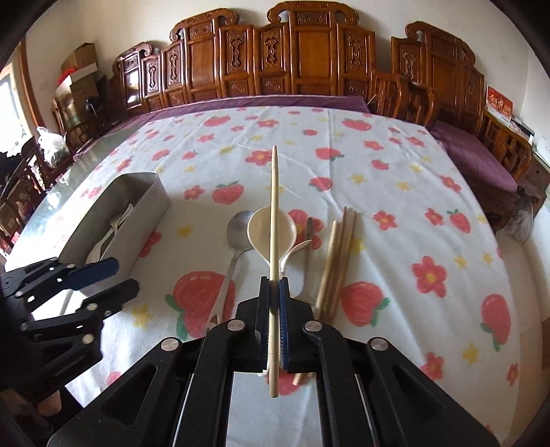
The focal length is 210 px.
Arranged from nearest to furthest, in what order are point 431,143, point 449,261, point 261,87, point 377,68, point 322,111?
1. point 449,261
2. point 431,143
3. point 322,111
4. point 377,68
5. point 261,87

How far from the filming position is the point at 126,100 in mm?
1214

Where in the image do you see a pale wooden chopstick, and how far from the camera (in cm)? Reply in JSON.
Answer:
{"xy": [274, 220], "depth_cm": 15.1}

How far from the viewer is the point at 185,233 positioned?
10.63 inches

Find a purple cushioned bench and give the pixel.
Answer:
(474,154)

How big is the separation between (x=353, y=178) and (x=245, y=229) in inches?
7.56

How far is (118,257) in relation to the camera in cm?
21.2

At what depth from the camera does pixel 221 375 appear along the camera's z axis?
5.4 cm

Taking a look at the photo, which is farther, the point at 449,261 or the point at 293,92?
the point at 293,92

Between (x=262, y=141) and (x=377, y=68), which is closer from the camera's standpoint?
(x=262, y=141)

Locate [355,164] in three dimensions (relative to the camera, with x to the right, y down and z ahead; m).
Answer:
(0.147, -0.122, 0.346)

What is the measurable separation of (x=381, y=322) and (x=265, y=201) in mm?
214

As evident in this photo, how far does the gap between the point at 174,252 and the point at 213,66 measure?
1.340m

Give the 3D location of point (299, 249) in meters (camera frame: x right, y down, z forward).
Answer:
(0.029, 0.019, 0.239)

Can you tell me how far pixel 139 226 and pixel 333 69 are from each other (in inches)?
48.07

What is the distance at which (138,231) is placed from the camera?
0.246m

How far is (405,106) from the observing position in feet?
1.688

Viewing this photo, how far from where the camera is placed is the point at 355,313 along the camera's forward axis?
0.189 meters

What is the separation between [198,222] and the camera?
0.282 metres
